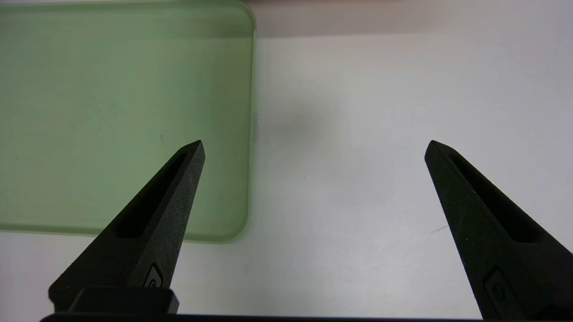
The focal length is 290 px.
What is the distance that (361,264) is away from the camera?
0.999 feet

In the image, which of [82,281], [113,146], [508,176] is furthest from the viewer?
[113,146]

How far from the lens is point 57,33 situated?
13.67 inches

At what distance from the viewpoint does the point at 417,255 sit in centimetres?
29.9

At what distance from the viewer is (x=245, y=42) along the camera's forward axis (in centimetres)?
32.5

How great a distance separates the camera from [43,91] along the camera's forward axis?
1.134 feet

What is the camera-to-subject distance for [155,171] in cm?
32.8

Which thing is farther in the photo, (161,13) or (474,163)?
(161,13)

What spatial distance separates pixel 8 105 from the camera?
349 millimetres

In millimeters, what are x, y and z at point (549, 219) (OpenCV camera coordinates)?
(262, 57, 288)

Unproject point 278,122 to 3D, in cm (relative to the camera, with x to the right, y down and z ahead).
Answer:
(-1.2, -4.4, 31.9)

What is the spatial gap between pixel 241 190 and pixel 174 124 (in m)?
0.107

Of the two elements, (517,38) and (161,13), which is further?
(161,13)

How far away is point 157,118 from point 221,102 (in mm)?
77

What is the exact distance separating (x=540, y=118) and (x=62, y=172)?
0.529 metres

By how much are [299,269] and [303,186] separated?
0.088 m

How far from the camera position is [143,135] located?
13.04 inches

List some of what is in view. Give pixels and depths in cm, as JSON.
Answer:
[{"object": "bare table", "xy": [357, 178], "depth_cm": 30.8}]
